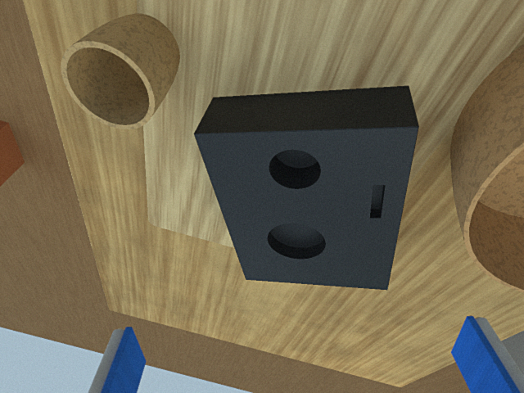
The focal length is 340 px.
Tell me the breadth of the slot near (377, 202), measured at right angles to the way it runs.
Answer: 8 millimetres
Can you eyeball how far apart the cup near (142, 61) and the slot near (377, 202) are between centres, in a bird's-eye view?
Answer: 179 millimetres
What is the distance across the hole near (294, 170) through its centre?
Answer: 34 millimetres
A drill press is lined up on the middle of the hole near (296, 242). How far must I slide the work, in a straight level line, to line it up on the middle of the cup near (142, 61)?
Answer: 171 millimetres
